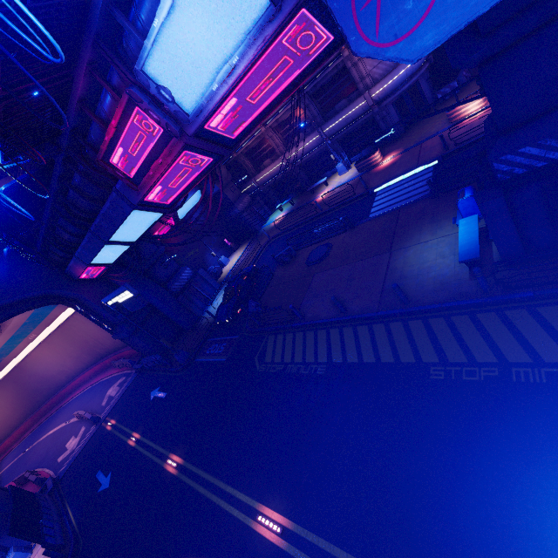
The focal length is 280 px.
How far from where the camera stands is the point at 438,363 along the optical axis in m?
8.81

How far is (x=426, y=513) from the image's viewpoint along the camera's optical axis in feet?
21.6

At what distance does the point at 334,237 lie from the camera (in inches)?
755

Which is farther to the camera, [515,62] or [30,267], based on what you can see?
[30,267]

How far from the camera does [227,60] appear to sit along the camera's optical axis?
5.90 meters

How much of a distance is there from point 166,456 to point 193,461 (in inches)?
106

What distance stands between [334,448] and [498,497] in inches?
171

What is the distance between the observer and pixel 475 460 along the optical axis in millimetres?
6652

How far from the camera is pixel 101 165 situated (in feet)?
31.7

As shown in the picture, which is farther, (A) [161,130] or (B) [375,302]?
(B) [375,302]

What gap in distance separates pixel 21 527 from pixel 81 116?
2066cm

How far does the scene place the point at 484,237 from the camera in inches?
425

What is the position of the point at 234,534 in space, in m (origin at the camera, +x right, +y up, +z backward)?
(-1.47, -8.53, -9.34)

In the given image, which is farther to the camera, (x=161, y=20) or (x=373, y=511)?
(x=373, y=511)

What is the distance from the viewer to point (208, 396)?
16.2 metres

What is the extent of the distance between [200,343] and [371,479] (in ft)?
53.9

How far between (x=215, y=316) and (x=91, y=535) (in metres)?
13.2

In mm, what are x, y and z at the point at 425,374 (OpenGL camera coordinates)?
(4633, -3029, -8852)

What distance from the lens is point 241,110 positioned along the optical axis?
7469 millimetres

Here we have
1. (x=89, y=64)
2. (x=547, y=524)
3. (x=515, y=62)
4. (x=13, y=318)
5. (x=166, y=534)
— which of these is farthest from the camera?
(x=13, y=318)

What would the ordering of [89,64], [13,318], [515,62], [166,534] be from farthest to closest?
1. [13,318]
2. [166,534]
3. [89,64]
4. [515,62]

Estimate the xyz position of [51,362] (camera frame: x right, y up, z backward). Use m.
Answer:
(-30.41, -11.11, -37.22)

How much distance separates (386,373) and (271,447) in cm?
527
